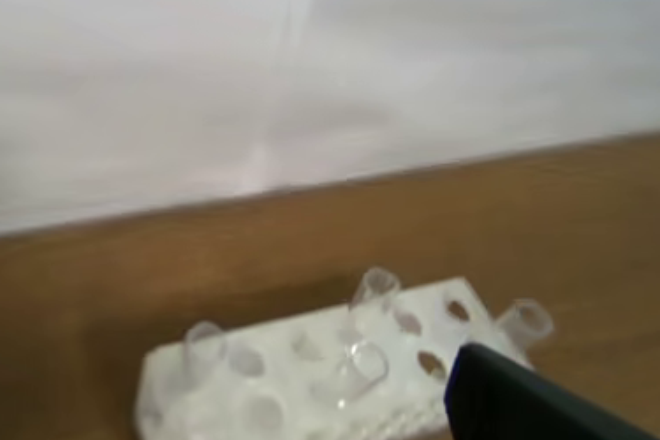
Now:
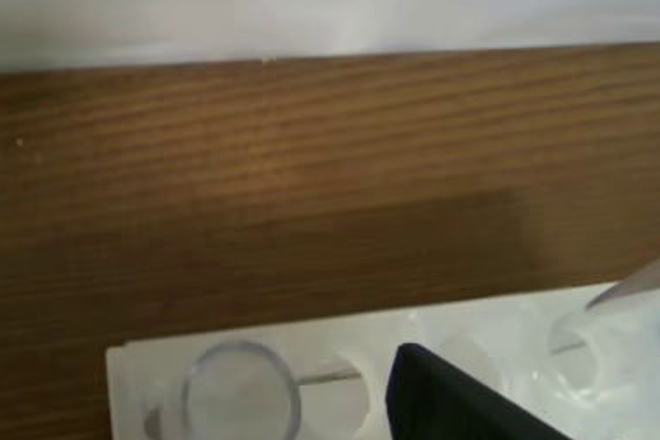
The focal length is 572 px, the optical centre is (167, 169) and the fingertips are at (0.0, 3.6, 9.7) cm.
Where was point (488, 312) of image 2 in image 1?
[309, 320]
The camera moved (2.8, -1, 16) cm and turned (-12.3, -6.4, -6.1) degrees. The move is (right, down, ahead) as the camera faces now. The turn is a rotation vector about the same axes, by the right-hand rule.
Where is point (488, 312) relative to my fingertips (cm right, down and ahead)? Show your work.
Match in image 1: (309, 320)
Lens distortion: small
With the camera's turn undone = (309, 320) rotated by (12.3, 6.4, 6.1) degrees = (362, 214)
Shift in x = 362 − 488 = -126 px
Pixels from centre = 362 − 167 = 195 px
Depth = (focal length × move right − pixels from centre × move ahead) ÷ shift = (572 × 2.8 − 195 × 16) ÷ (-126) = (1601.6 − 3120) ÷ (-126) = -1518.4 ÷ (-126) = 12.1 cm
Right of the camera = (x − centre x) × depth ÷ focal length = (488 − 167) × 12.1 ÷ 572 = 6.8 cm
Down from the camera = (y − centre y) × depth ÷ focal length = (312 − 169) × 12.1 ÷ 572 = 3.0 cm
From the fingertips = (right, down, depth) − fingertips = (6.8, 3.0, 12.1) − (0.0, 3.6, 9.7) = (6.8, -0.6, 2.4) cm
Between the fingers? no
